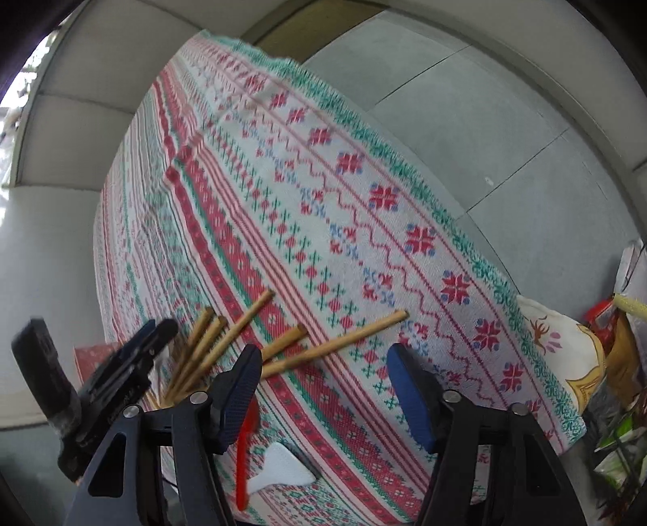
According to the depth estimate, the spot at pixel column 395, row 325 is 12 cm from the camera.
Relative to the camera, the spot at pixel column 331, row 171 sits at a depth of 13 cm.
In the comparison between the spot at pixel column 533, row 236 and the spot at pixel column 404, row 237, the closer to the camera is the spot at pixel column 404, row 237.
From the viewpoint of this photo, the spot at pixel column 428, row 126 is 38 cm away.
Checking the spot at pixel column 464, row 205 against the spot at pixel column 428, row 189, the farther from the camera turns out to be the spot at pixel column 464, row 205.
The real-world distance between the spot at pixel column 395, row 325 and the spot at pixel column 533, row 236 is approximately 39 cm.
